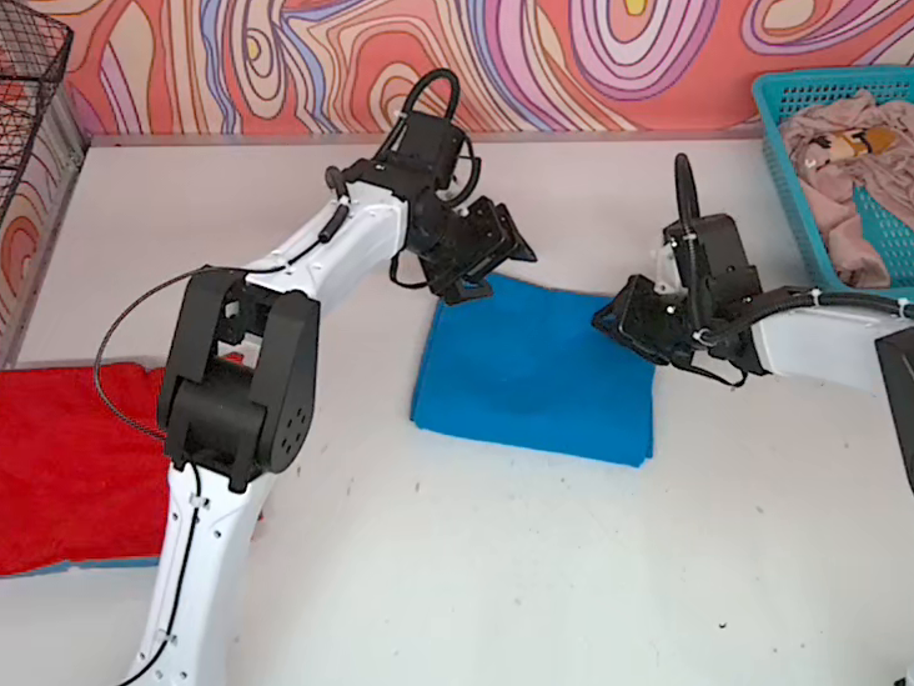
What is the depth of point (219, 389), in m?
0.621
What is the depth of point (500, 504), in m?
0.917
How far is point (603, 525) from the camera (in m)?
0.899
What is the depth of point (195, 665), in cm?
63.2
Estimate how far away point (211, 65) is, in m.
1.189
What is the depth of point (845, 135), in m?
1.164
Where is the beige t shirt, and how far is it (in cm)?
(897, 153), 117.7 cm
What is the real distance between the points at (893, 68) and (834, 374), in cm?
68.3
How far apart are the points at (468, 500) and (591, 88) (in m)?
0.585
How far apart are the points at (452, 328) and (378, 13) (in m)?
0.408
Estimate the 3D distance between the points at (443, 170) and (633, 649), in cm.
47.4
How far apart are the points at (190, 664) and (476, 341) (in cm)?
45.2
